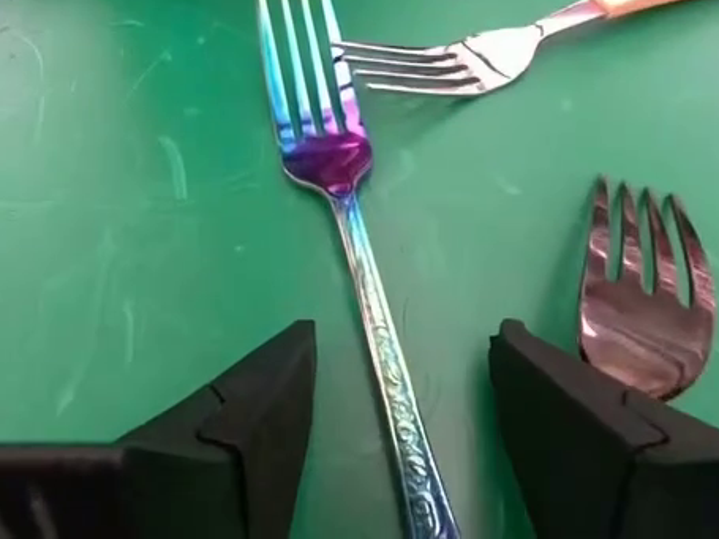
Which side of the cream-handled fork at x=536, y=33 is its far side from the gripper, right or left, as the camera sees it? right
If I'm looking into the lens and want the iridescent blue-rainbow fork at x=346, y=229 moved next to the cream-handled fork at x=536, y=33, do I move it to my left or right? left
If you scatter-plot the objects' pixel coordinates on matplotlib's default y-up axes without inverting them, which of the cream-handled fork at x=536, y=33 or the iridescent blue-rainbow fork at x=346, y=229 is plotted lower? the cream-handled fork
